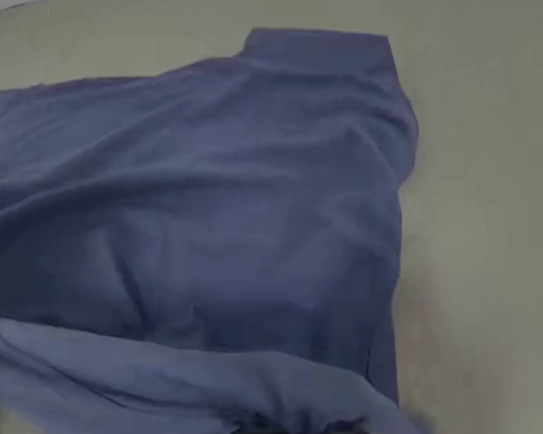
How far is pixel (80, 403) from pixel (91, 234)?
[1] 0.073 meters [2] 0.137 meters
2
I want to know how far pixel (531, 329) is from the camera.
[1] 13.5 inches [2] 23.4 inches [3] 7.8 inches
3
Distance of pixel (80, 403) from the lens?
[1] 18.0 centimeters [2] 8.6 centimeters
1
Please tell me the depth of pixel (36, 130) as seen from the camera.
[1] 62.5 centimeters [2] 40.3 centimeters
2
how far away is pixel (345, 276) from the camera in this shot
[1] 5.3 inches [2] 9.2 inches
2
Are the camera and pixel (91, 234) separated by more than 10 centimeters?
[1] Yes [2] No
1
